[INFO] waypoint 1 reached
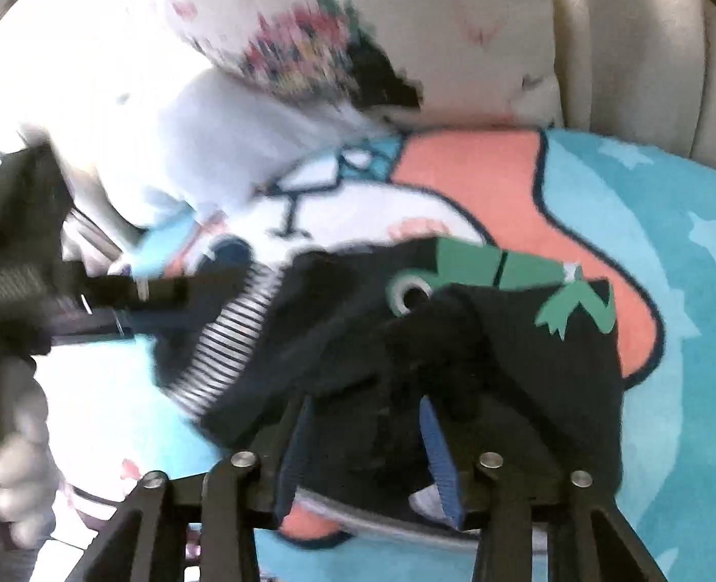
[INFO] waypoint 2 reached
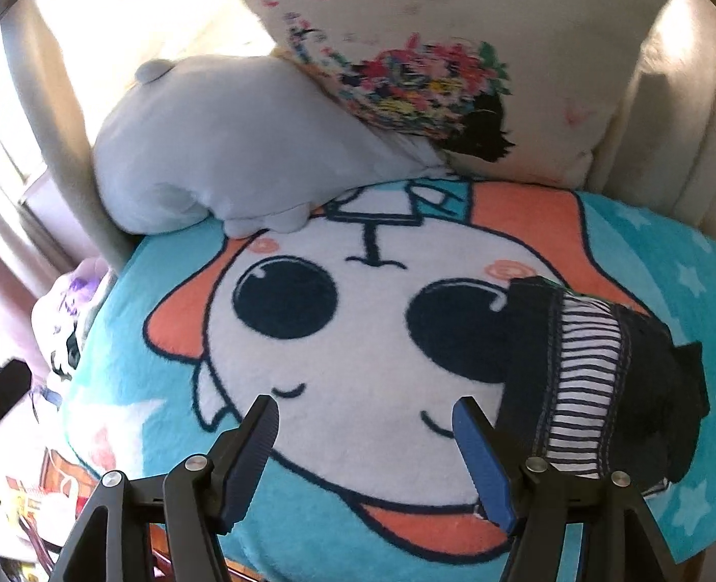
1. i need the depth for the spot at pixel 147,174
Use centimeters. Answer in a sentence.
The distance from the camera to the spot at pixel 147,174 is 28.1 centimetres.
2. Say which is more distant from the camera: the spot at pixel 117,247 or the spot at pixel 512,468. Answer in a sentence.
As for the spot at pixel 117,247 and the spot at pixel 512,468, the farther away is the spot at pixel 117,247.
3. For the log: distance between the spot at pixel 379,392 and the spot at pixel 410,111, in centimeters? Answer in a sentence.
A straight line from the spot at pixel 379,392 to the spot at pixel 410,111 would be 24.2 centimetres long.
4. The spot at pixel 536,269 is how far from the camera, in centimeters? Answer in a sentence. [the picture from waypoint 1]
The camera's distance to the spot at pixel 536,269 comes out to 16.4 centimetres.
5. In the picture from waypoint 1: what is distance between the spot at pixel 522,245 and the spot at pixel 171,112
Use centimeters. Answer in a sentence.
From the spot at pixel 522,245 to the spot at pixel 171,112 it is 36.9 centimetres.
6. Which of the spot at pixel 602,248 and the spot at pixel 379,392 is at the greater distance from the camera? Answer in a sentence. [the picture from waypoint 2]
Comparing how far the spot at pixel 602,248 and the spot at pixel 379,392 are from the camera, the farther is the spot at pixel 602,248.
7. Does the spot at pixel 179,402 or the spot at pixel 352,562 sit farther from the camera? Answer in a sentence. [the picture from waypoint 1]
Between the spot at pixel 179,402 and the spot at pixel 352,562, the object deeper in the scene is the spot at pixel 179,402.
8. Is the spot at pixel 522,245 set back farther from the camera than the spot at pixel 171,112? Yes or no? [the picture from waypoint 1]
no
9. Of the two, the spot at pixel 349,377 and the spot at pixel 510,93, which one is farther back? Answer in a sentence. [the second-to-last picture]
From the camera's viewpoint, the farther of the spot at pixel 349,377 and the spot at pixel 510,93 is the spot at pixel 510,93.
